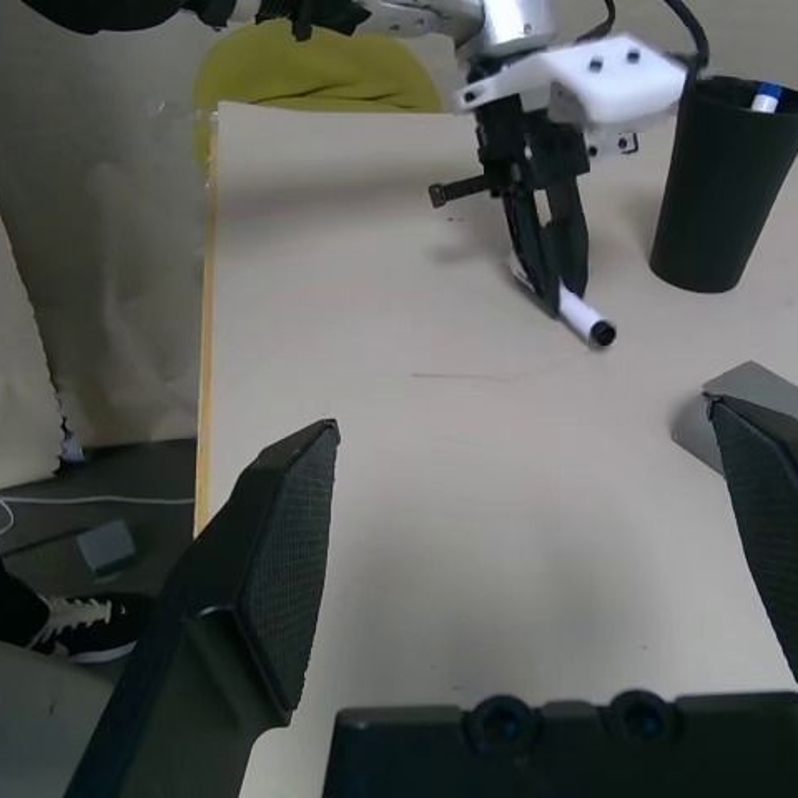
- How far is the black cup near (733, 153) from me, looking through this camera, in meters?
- Estimated at 0.373 meters.
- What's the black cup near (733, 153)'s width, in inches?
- Roughly 2.7 inches.
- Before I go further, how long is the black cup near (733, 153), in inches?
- It's 4.6 inches long.
